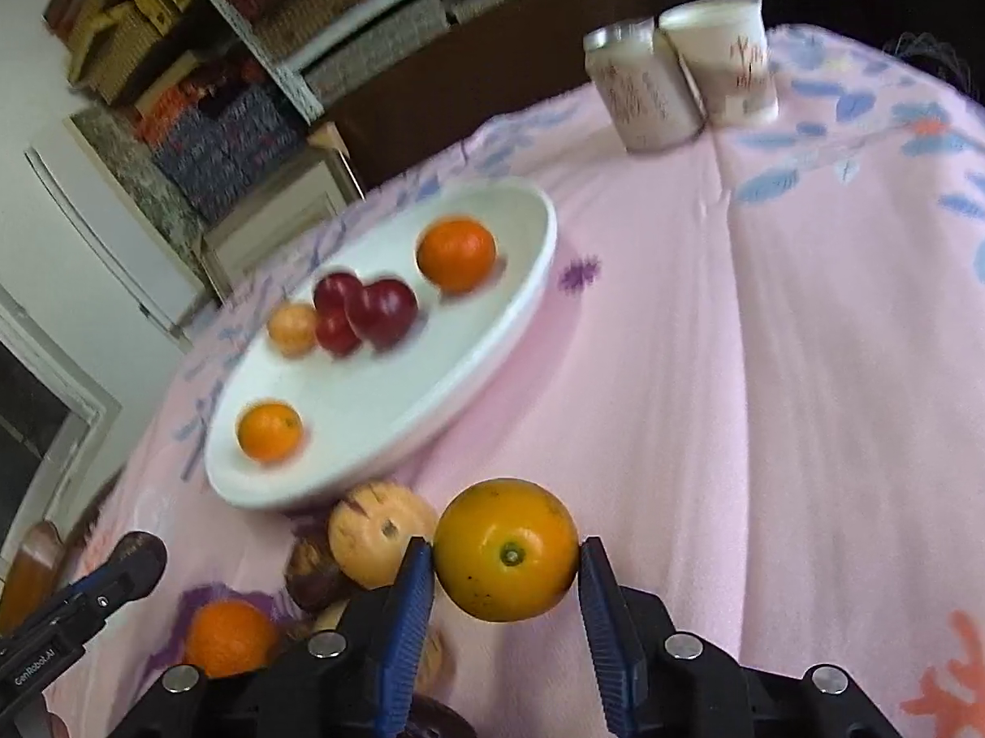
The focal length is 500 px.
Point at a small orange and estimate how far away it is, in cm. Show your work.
Location: (456, 251)
Edges: (430, 280), (484, 226)
Apparent span = sqrt((484 - 430)**2 + (280 - 226)**2) = 76 px
Actual span ~ 4.3 cm
Depth = focal length * actual span / apparent span = 500 * 4.3 / 76 = 28.3 cm
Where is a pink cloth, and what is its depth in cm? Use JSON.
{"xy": [835, 364], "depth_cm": 13.9}
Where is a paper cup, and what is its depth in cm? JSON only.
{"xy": [718, 34], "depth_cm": 21.3}
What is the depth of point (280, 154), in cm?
117.2
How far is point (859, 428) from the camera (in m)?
0.123
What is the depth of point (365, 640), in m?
0.082
